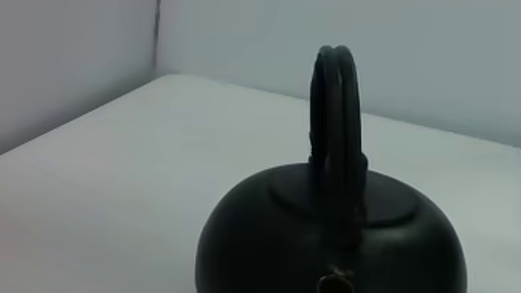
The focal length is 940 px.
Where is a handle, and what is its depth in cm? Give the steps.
Location: (338, 165)
Edges: (338, 48), (338, 227)
Size in pixels = 227 - 48 = 179 px
Actual size ~ 8.3 cm
Distance = focal length * actual size / size in pixels = 940 * 8.3 / 179 = 43.6 cm
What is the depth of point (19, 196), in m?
0.614
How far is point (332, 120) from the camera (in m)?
0.405
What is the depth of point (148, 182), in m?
0.664
